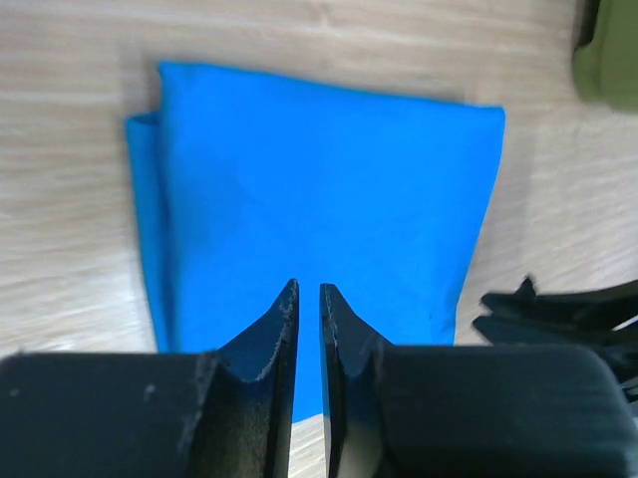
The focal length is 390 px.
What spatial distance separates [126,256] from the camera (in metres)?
0.193

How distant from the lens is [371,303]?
267 mm

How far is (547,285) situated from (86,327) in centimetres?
45.8

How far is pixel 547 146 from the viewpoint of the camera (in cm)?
37.3

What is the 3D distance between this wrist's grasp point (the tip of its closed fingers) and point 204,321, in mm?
85

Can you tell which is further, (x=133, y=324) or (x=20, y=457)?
(x=133, y=324)

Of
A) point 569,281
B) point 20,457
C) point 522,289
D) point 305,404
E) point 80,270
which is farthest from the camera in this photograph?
point 569,281

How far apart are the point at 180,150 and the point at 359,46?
12.8cm

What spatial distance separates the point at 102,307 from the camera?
0.193 metres

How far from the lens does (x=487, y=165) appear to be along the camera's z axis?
0.287m

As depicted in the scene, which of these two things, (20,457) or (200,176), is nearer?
(20,457)

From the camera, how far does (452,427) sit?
0.099 ft

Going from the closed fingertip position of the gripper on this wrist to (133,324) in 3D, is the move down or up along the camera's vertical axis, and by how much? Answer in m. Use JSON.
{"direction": "down", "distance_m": 0.025}

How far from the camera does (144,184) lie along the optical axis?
182 millimetres

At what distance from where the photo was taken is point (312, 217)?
22.7 cm

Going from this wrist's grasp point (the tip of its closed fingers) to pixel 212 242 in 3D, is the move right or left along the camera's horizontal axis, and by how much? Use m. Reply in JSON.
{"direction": "left", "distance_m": 0.051}

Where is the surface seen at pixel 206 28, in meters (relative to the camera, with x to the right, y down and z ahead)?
(-0.054, -0.102, 0.185)

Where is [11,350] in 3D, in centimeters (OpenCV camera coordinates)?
(-14.1, 5.0, 17.7)

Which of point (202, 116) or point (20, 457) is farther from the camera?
point (202, 116)

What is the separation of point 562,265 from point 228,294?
416 mm

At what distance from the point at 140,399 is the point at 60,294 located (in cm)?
18.5

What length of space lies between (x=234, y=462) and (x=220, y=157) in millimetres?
163

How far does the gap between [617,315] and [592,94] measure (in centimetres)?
21.0

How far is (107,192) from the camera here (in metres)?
0.181

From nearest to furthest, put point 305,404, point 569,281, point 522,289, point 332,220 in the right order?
point 332,220 < point 305,404 < point 522,289 < point 569,281

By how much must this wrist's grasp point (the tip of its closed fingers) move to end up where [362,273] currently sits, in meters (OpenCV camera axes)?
(0.031, 0.003, 0.107)

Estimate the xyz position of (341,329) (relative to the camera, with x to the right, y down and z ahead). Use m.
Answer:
(0.005, 0.021, 0.096)
